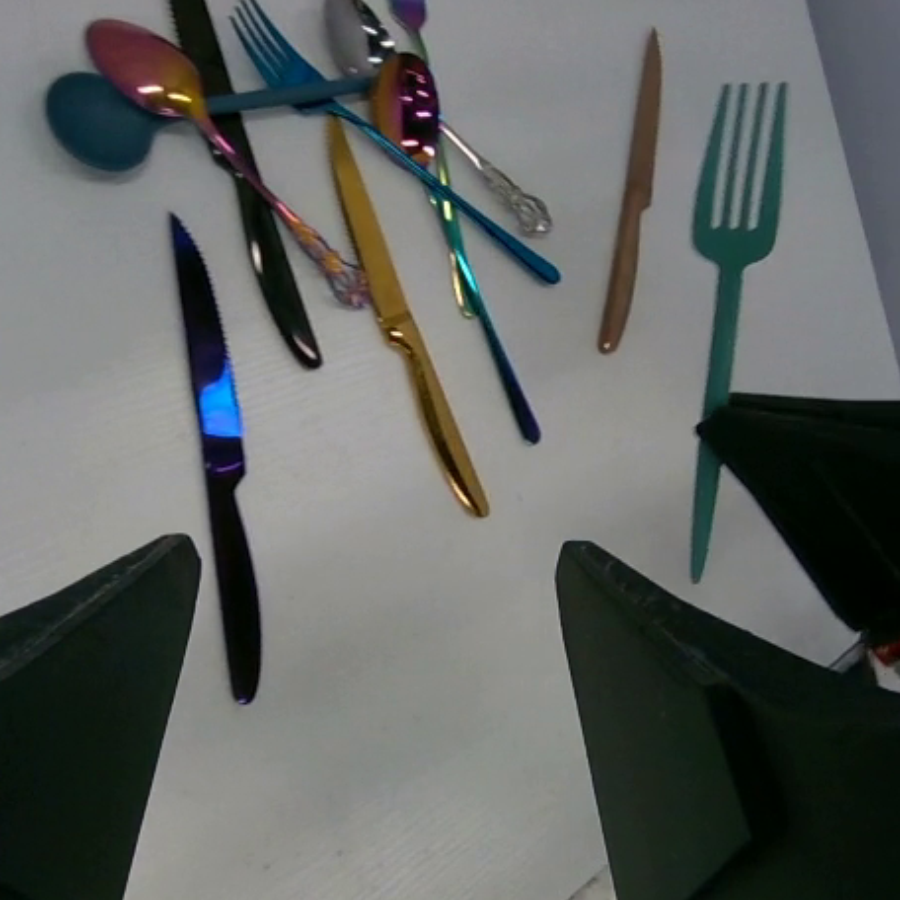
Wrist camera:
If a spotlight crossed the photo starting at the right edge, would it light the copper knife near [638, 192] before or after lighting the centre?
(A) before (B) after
(A)

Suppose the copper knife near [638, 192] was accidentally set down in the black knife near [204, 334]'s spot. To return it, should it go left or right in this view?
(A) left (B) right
(B)

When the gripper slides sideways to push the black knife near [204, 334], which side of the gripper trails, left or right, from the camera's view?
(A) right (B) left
(A)

